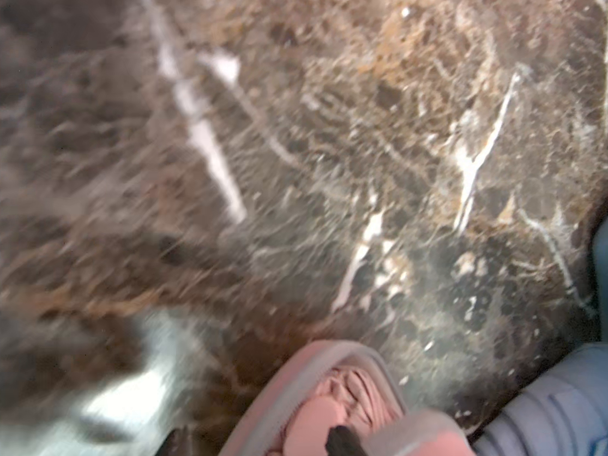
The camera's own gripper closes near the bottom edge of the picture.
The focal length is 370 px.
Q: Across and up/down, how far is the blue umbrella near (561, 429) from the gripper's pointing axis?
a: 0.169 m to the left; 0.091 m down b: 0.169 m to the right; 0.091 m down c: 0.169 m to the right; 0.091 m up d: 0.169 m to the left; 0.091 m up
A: b
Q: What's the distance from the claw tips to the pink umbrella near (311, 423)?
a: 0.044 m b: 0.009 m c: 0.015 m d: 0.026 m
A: d
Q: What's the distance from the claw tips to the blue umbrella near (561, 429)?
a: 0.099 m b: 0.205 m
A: b
